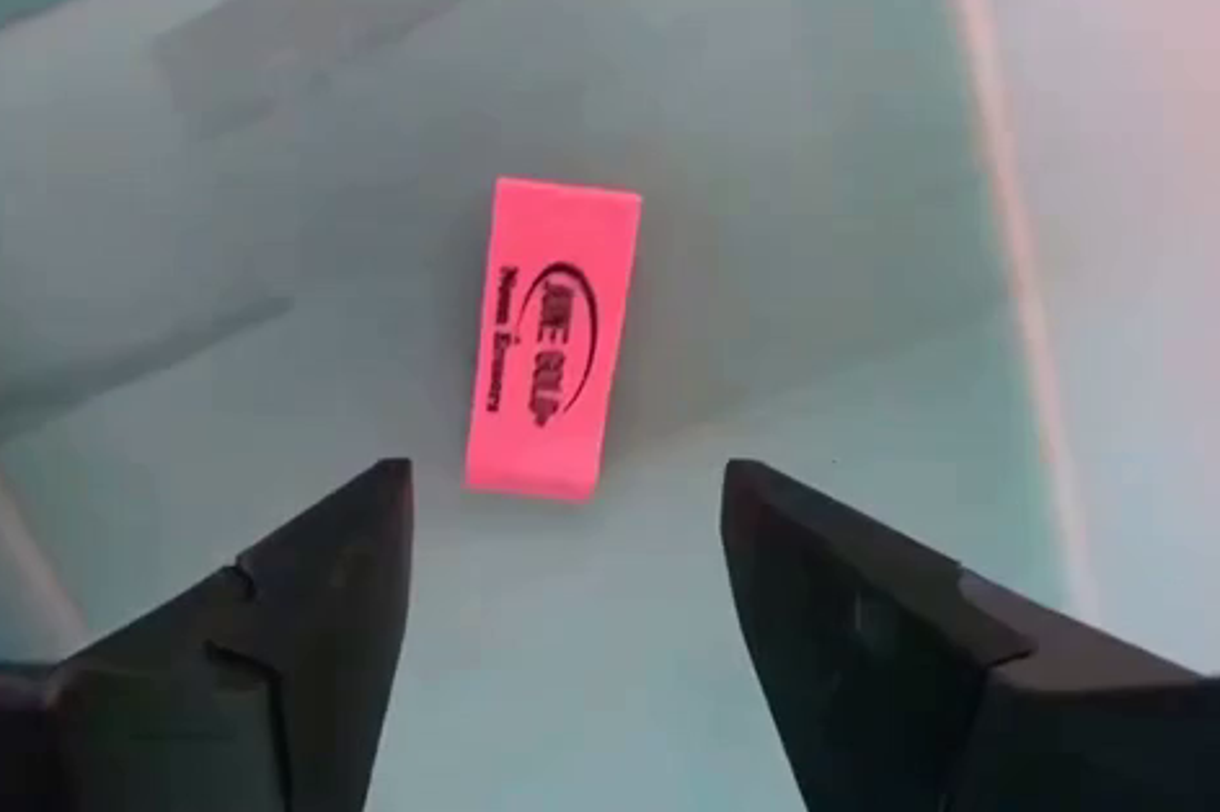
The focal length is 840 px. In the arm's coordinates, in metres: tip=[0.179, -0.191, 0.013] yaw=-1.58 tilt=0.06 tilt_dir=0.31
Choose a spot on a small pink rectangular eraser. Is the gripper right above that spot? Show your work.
Small pink rectangular eraser: pixel (554, 337)
Going straight down, the gripper lands at: (577, 451)
Error right in the image ≈ -0.003 m
Error up in the image ≈ 0.017 m
Image right, in the arm's axes = (cos(yaw), sin(yaw)) = (cos(-1.58), sin(-1.58)) = (-0.009, -1.000)
Image up, in the arm's axes = (-sin(yaw), cos(yaw)) = (1.000, -0.009)
Move = error right × image right + error up × image up = -0.003 × (-0.009, -1.000) + 0.017 × (1.000, -0.009) = (0.017, 0.003) m
New position = tip + move = (0.179, -0.191) + (0.017, 0.003) = (0.196, -0.188) m
Distance to move = √(0.017² + 0.003²) = 0.017 m
Lined up (within 0.02 m)? 0.017 < 0.02, so yes
